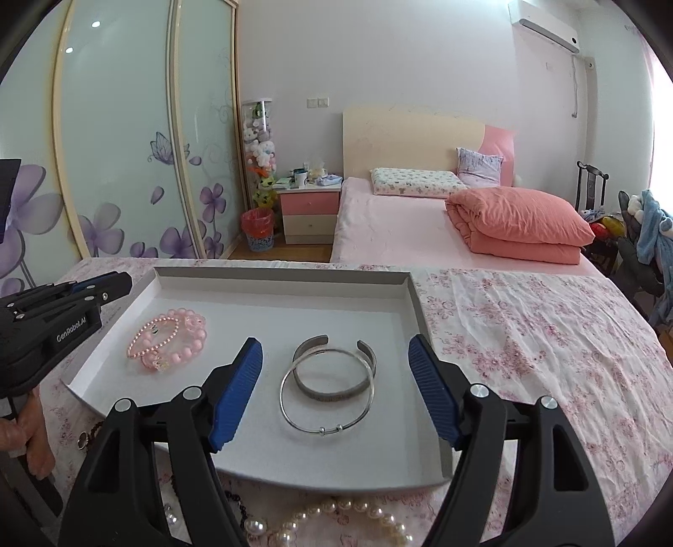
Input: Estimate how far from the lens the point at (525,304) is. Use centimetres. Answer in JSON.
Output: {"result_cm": 26}
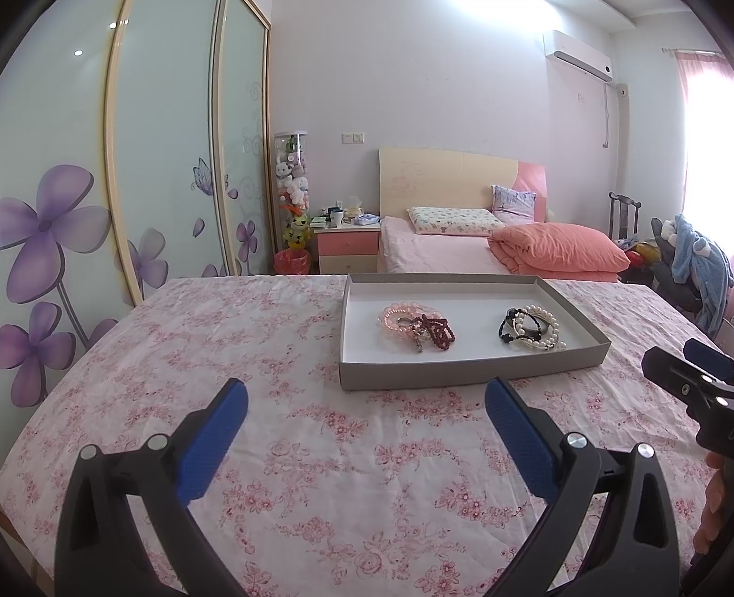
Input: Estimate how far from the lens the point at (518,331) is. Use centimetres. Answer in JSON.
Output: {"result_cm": 33}
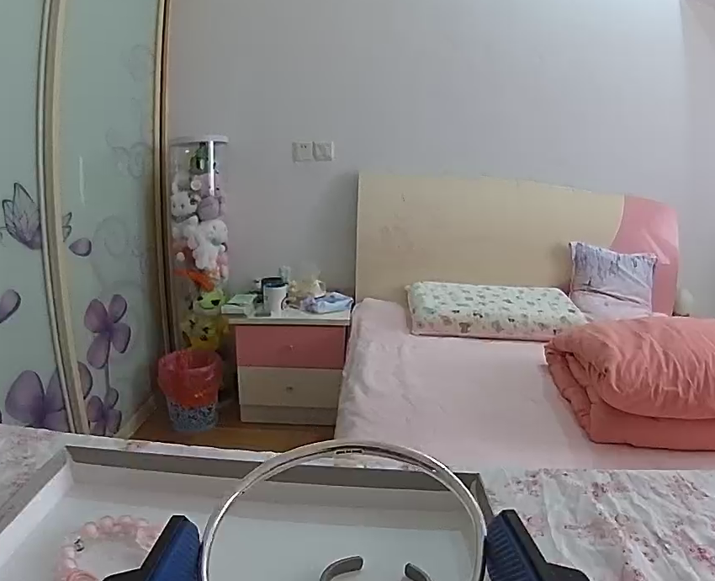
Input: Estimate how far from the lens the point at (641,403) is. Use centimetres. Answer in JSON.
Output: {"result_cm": 100}
